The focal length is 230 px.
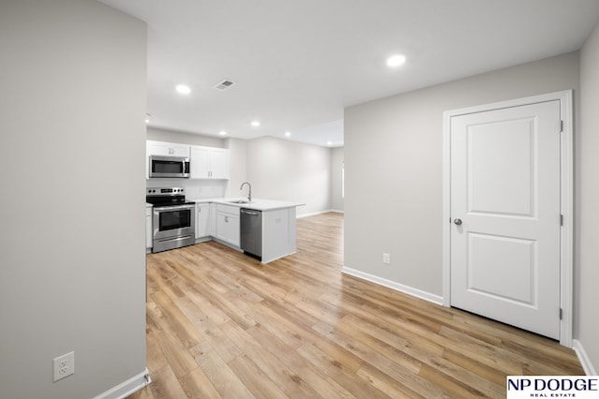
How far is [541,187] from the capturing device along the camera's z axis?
6.65 feet

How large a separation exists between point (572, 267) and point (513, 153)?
106cm

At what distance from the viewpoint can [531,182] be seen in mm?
2069

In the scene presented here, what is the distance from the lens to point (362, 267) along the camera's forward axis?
3259mm

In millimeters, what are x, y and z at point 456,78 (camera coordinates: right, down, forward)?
(1636, -1260, 2402)

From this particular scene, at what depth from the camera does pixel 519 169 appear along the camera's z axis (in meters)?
2.12

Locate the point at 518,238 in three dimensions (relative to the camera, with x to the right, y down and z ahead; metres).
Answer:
(2.04, 0.36, 2.15)

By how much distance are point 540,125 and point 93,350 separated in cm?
374

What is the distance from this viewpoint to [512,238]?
7.17ft

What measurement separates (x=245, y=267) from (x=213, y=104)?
8.25ft

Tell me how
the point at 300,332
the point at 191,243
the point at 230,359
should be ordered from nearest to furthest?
1. the point at 230,359
2. the point at 300,332
3. the point at 191,243

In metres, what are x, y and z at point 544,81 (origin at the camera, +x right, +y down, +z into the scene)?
(2.13, -1.03, 2.01)

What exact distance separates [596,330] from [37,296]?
3.44 meters

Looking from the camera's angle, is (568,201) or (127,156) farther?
(568,201)

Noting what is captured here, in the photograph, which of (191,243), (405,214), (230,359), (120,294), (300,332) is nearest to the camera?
(120,294)

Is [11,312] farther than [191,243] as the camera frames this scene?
No

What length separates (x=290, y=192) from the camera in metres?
7.91

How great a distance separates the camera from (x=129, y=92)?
4.82ft

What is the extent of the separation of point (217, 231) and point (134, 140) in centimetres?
372

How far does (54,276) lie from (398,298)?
3.01 metres

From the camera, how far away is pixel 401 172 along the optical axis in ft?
9.32

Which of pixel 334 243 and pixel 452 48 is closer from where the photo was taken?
pixel 452 48

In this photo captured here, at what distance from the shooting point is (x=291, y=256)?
422 cm
